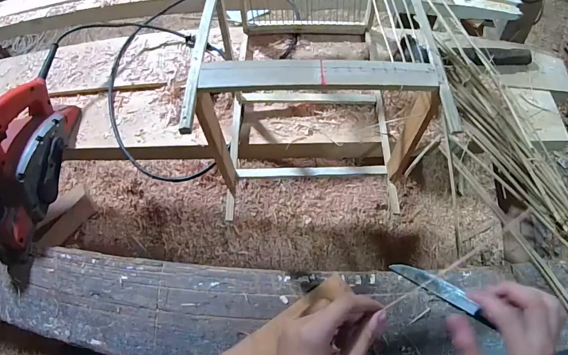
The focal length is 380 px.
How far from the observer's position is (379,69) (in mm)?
300

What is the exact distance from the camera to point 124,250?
856mm

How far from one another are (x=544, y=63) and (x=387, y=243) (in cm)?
54.5

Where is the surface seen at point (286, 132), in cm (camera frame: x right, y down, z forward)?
(0.3, -6.4, 53.2)

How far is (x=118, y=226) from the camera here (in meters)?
0.873

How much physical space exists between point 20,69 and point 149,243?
0.503 metres

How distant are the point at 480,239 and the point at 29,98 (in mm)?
1112

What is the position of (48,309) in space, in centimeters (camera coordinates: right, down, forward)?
(-31.9, 17.8, 40.8)

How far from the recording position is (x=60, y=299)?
0.415m

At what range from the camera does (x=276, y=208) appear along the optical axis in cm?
91.4

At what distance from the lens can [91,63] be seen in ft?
2.024

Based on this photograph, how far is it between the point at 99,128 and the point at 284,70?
39.8cm

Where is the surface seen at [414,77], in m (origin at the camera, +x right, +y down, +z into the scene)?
(0.110, -0.085, 0.298)

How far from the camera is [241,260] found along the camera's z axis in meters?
0.856

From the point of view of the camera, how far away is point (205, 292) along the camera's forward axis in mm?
419

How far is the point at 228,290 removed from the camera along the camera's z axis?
1.379 ft

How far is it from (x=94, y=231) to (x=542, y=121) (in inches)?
39.74
